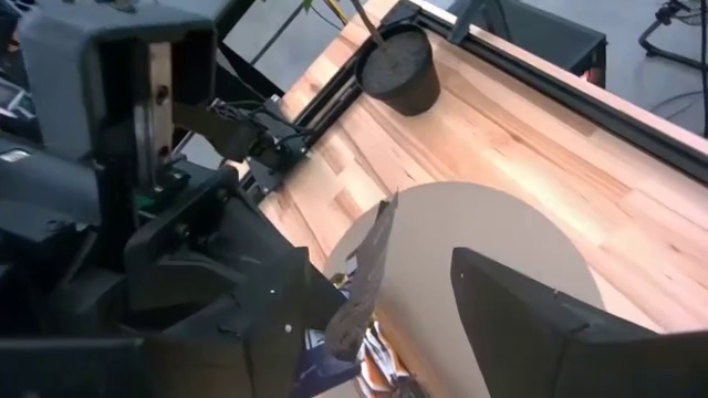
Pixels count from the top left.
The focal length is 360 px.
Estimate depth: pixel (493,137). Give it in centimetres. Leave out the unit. 49.6
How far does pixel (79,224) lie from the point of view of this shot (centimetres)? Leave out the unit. 12.2
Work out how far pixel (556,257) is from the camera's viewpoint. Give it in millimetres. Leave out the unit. 402
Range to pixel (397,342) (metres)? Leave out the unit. 0.409
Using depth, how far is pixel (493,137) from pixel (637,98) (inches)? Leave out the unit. 40.2
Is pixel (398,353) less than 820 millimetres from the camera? Yes.
